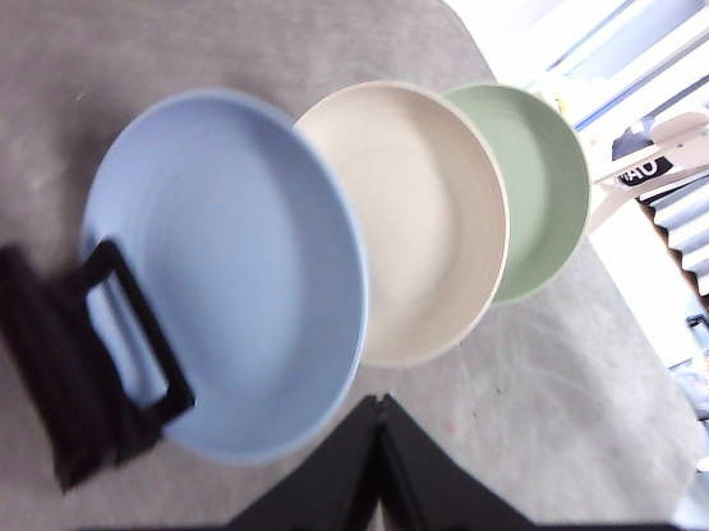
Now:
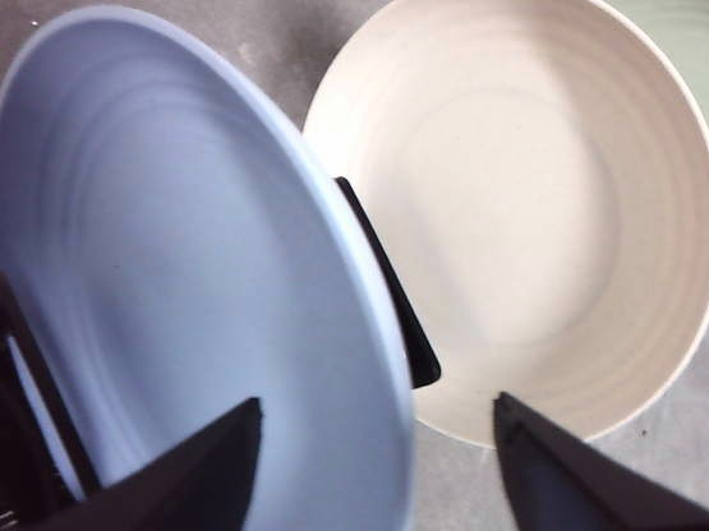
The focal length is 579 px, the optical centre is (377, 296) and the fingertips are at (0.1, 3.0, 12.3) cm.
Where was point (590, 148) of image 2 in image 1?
[444, 181]
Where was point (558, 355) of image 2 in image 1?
[433, 302]
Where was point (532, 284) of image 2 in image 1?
[415, 260]
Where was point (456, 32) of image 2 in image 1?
[364, 114]
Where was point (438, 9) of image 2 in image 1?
[353, 100]
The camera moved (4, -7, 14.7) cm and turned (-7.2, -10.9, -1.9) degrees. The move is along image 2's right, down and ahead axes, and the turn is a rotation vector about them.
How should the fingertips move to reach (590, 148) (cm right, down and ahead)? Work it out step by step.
Same point in image 1: (444, 181)
Lens distortion: small
With the camera's turn undone = (444, 181) rotated by (7.2, 10.9, 1.9) degrees = (570, 100)
Disparity in y = 100 - 148 = -48 px
Pixels from centre = 100 - 296 = -196 px
Depth = (focal length * move down - pixels from centre * move ahead) / disparity = (579 * (-7) - (-196) * 14.7) / (-48) = (-4053 - (-2881.2)) / (-48) = -1171.8 / (-48) = 24.4 cm
Right of the camera = (x - centre x) * depth / focal length = (590 - 377) * 24.4 / 579 = 9.0 cm
Down from the camera = (y - centre y) * depth / focal length = (148 - 296) * 24.4 / 579 = -6.2 cm
From the fingertips = (right, down, depth) - fingertips = (9.0, -6.2, 24.4) - (0.1, 3.0, 12.3) = (8.9, -9.2, 12.1) cm
Between the fingers? no
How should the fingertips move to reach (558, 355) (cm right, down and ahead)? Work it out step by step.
Same point in image 1: (433, 302)
Lens distortion: small
With the camera's turn undone = (433, 302) rotated by (7.2, 10.9, 1.9) degrees = (550, 231)
Disparity in y = 231 - 355 = -124 px
Pixels from centre = 231 - 296 = -65 px
Depth = (focal length * move down - pixels from centre * move ahead) / disparity = (579 * (-7) - (-65) * 14.7) / (-124) = (-4053 - (-955.5)) / (-124) = -3097.5 / (-124) = 25.0 cm
Right of the camera = (x - centre x) * depth / focal length = (558 - 377) * 25.0 / 579 = 7.8 cm
Down from the camera = (y - centre y) * depth / focal length = (355 - 296) * 25.0 / 579 = 2.5 cm
From the fingertips = (right, down, depth) - fingertips = (7.8, 2.5, 25.0) - (0.1, 3.0, 12.3) = (7.7, -0.5, 12.7) cm
Between the fingers? no
